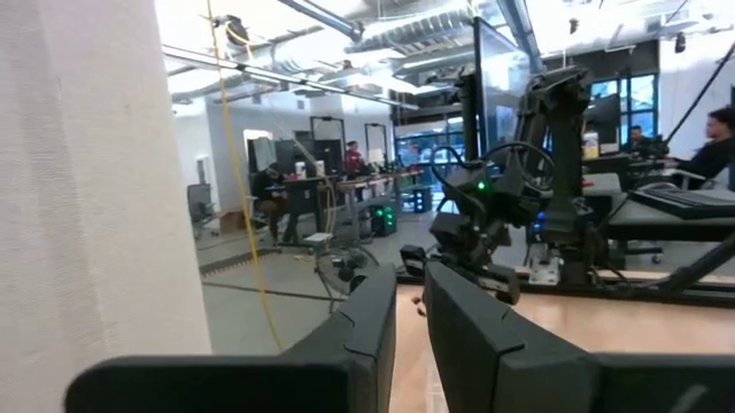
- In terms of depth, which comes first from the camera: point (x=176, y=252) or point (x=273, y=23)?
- point (x=176, y=252)
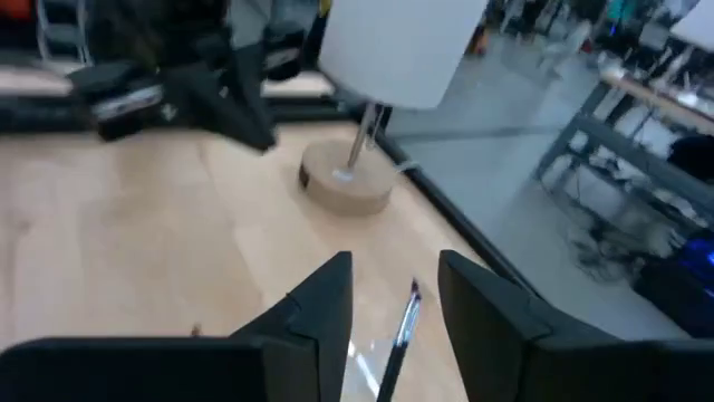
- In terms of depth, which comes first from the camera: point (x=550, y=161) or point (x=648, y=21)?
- point (x=550, y=161)
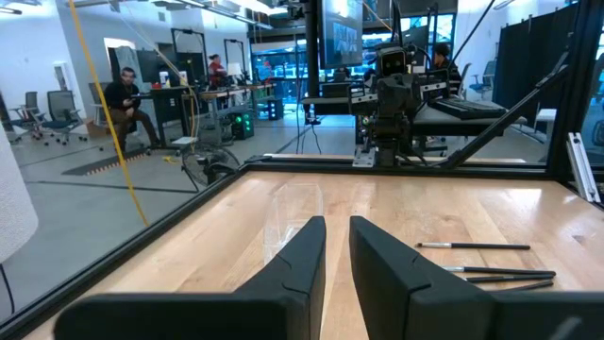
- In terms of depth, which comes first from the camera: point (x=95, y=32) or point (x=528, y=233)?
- point (x=528, y=233)
